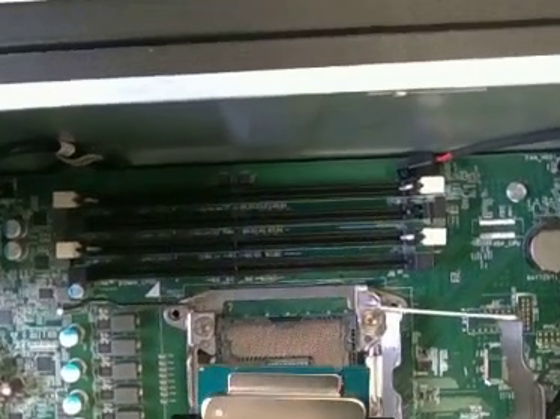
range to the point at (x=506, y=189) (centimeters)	26.2
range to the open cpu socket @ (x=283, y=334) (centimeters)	24.8
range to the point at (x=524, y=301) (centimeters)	25.9
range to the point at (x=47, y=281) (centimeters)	25.3
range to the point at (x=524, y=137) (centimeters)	23.0
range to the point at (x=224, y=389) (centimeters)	14.5
